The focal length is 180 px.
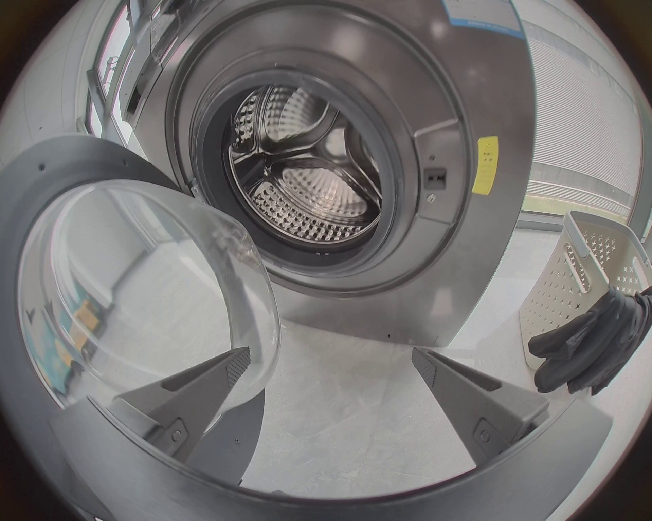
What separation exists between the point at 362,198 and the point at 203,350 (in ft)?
2.90

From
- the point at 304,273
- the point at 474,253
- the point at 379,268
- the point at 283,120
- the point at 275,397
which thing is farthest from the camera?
the point at 275,397

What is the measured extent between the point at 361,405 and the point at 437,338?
25.7cm

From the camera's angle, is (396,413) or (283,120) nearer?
(396,413)

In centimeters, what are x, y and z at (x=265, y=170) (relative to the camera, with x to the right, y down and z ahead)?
(-19.1, -28.4, 50.1)

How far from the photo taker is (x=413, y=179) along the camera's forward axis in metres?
0.15

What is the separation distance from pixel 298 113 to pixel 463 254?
1.564 feet

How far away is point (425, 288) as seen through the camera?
0.25m

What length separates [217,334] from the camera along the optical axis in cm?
68.2

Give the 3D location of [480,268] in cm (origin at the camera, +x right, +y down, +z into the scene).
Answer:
(20.5, 1.0, 18.7)

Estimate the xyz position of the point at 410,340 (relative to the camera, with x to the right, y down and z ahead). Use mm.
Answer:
(219, 208, 409)

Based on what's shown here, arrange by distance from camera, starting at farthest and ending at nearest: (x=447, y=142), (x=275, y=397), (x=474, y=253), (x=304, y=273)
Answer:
(x=275, y=397) > (x=304, y=273) > (x=474, y=253) > (x=447, y=142)

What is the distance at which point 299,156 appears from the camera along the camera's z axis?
1.522ft

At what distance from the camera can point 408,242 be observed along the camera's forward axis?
0.21m

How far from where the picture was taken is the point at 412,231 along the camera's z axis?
194 millimetres

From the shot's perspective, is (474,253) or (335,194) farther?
(335,194)

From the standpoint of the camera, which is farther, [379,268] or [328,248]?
[328,248]

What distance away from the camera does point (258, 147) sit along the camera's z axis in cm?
45.7

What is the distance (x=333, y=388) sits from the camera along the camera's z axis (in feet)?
1.40

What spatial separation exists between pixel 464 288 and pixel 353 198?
37.8cm

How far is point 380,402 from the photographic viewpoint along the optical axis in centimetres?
36.5

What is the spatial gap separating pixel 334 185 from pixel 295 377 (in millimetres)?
591

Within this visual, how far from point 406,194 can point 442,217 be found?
0.05 m
